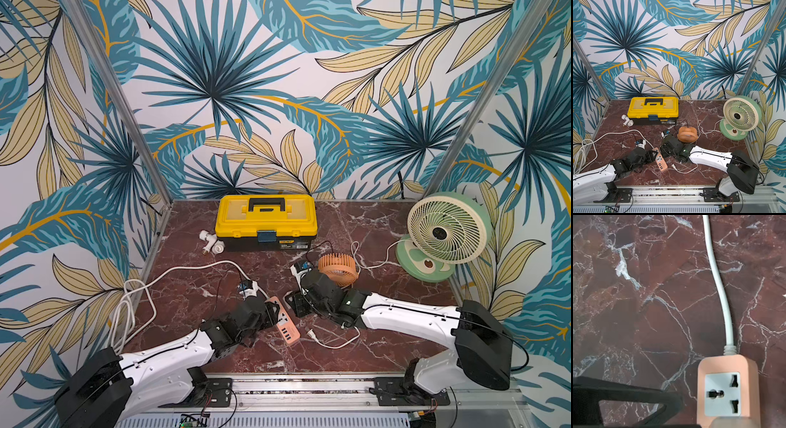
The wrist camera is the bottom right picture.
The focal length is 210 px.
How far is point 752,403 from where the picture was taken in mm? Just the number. 169
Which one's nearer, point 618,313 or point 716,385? point 716,385
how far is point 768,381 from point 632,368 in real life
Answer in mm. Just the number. 171
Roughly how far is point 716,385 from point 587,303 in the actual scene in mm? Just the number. 266
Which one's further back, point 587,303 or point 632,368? point 587,303
